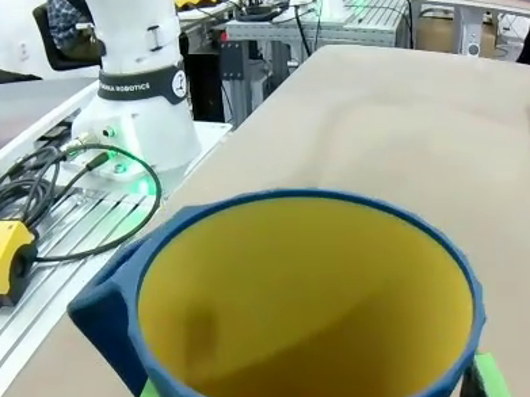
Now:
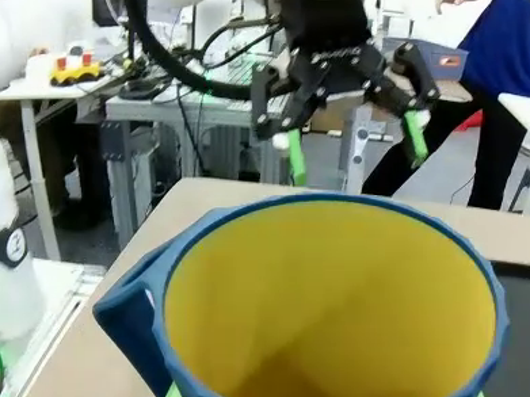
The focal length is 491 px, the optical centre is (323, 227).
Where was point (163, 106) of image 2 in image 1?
[281, 26]
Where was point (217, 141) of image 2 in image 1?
hidden
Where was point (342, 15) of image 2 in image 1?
out of view
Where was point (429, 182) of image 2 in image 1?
hidden
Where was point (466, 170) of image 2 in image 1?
out of view
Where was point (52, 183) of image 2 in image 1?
hidden
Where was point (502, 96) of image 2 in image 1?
out of view
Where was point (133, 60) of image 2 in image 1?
out of view
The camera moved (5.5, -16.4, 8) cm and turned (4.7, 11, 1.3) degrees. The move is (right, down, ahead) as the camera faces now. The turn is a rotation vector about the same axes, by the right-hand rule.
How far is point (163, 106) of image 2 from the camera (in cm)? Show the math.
In image 1: (281, 26)
Lens distortion: too large to triangulate
Depth by eye ~ 148.3 cm
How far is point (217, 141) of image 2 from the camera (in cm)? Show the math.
In image 1: hidden, so can't triangulate
Depth by eye ~ 204.6 cm
